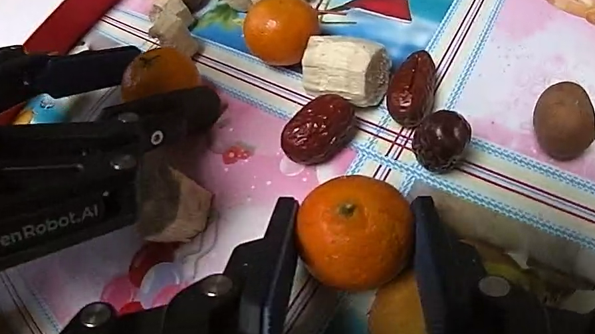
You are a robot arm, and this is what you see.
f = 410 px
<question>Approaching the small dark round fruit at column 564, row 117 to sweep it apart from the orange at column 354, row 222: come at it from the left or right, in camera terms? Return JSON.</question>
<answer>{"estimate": "left"}</answer>
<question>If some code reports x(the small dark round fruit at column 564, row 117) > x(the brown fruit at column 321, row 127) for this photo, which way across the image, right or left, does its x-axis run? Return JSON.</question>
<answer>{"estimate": "right"}</answer>
